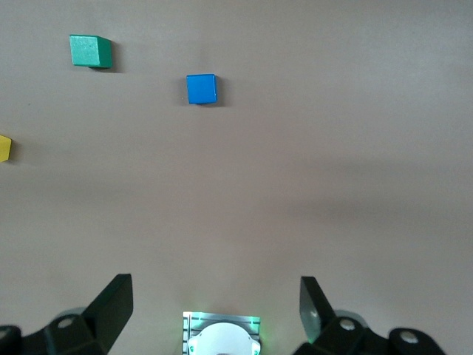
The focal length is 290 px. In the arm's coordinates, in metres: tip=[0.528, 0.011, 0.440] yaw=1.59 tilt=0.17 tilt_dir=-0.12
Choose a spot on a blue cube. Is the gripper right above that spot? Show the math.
Blue cube: pixel (201, 84)
Spot straight below the gripper: (235, 147)
Gap right in the picture ≈ -0.057 m
Gap up in the picture ≈ 0.122 m
Picture right, in the arm's axes = (cos(yaw), sin(yaw)) = (cos(1.59), sin(1.59)) = (-0.019, 1.000)
Picture up, in the arm's axes = (-sin(yaw), cos(yaw)) = (-1.000, -0.019)
Move = gap right · picture right + gap up · picture up = -0.057 · (-0.019, 1.000) + 0.122 · (-1.000, -0.019) = (-0.121, -0.059) m
Target = tip + move = (0.528, 0.011) + (-0.121, -0.059) = (0.407, -0.048) m
Distance to move = √((-0.121)² + (-0.059)²) = 0.135 m
Lined up (within 0.02 m)? 0.135 ≥ 0.02, so no
